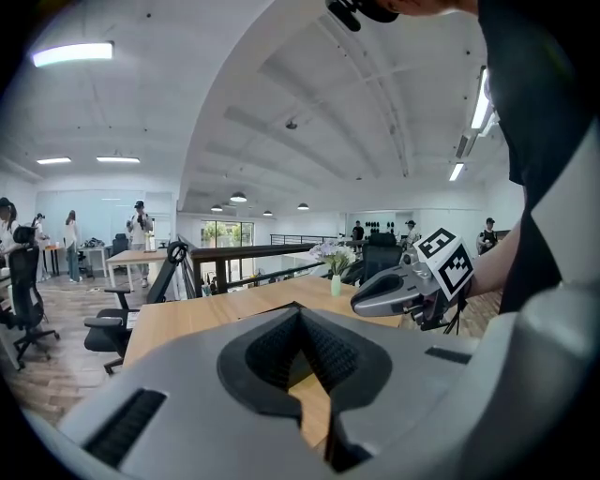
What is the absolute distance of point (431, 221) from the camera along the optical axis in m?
4.072

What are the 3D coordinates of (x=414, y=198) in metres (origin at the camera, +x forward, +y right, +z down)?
(4.475, 4.407, -1.616)

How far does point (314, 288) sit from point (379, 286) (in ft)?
2.525

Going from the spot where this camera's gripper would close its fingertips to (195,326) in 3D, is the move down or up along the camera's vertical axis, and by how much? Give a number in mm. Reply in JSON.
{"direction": "down", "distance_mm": 285}

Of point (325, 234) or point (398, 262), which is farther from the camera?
point (325, 234)

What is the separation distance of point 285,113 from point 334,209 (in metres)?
4.496

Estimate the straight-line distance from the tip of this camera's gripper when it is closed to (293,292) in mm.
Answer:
815

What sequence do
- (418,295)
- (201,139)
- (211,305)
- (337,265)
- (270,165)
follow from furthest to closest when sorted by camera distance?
(270,165), (201,139), (337,265), (211,305), (418,295)

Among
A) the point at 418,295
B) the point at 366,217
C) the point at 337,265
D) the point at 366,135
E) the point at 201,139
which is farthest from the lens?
the point at 366,217

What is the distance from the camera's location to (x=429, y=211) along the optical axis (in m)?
4.106

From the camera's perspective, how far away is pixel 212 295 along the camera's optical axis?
0.716m

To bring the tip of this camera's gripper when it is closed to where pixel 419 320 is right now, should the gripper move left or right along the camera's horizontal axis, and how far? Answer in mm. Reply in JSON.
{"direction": "right", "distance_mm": 186}

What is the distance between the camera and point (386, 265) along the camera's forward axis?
1.640 metres

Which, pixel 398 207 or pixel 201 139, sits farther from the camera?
pixel 398 207

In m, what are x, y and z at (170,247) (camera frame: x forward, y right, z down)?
(0.782, -0.905, 0.048)

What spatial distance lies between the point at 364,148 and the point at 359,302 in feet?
15.526

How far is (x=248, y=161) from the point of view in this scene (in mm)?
4156

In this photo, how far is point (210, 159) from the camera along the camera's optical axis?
3.792 meters

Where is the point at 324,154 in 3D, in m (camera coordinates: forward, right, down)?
(4.098, 0.784, -2.756)

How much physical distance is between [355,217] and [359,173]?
2.083 metres

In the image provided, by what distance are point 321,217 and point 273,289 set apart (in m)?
6.144

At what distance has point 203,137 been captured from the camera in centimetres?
123.4

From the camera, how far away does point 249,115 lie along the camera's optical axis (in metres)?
2.468

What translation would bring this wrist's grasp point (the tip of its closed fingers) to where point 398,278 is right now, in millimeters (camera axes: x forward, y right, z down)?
(92, 154, 11)

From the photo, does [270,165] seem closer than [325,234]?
Yes

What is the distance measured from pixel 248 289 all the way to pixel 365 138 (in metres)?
4.283

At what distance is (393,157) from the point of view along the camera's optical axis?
3.745m
